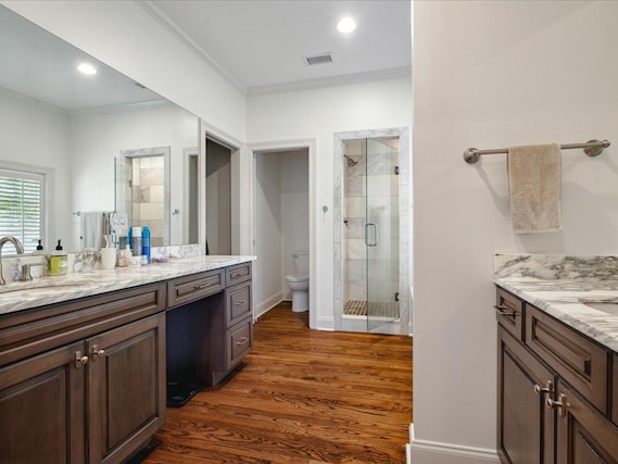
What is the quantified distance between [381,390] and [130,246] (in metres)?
2.01

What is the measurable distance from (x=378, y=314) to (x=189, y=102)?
2.79 m

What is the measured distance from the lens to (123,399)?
133cm

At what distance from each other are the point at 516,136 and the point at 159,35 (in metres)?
2.53

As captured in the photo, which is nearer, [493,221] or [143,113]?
[493,221]

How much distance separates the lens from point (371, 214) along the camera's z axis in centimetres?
329

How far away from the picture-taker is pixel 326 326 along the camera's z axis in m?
3.41

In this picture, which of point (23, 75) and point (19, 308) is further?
point (23, 75)

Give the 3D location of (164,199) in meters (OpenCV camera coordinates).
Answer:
(-1.11, -0.25, 2.33)

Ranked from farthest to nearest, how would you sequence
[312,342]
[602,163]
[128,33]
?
1. [312,342]
2. [128,33]
3. [602,163]

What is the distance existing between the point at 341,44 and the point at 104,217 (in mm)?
2407

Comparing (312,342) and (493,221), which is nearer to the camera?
(493,221)

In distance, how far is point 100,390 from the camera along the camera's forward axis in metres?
1.22

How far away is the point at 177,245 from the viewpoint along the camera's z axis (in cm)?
250

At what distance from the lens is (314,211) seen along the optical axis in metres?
3.42

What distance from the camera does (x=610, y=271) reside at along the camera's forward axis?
127 centimetres

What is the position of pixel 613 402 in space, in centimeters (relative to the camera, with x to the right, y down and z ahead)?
(63, 36, 62)

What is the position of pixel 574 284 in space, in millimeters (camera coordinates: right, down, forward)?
(1058, 208, 1183)

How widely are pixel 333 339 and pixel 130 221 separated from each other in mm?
2168

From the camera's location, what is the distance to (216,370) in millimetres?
2179

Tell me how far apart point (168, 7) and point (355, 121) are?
76.4 inches

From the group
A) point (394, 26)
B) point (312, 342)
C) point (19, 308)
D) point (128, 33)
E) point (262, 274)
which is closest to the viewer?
point (19, 308)

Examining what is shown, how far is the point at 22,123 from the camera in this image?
1455mm
